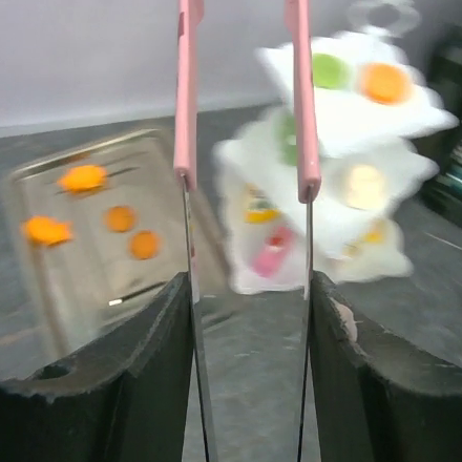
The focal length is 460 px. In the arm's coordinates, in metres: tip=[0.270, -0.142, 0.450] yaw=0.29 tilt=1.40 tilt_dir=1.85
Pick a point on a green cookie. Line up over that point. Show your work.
Green cookie: pixel (329, 67)
Where the gripper would land: (232, 427)
Gap right in the image ≈ 0.087 m
Gap up in the image ≈ 0.304 m
Image right, in the arm's axes = (cos(yaw), sin(yaw)) = (cos(0.29), sin(0.29)) = (0.958, 0.286)
Image up, in the arm's axes = (-sin(yaw), cos(yaw)) = (-0.286, 0.958)
Move = gap right * image right + gap up * image up = 0.087 * (0.958, 0.286) + 0.304 * (-0.286, 0.958) = (-0.004, 0.316) m
New position = tip + move = (0.270, -0.142) + (-0.004, 0.316) = (0.266, 0.174) m
Length of the move = sqrt((-0.004)^2 + 0.316^2) = 0.316 m
Lined up to begin with (within 0.02 m)? 0.316 >= 0.02, so no
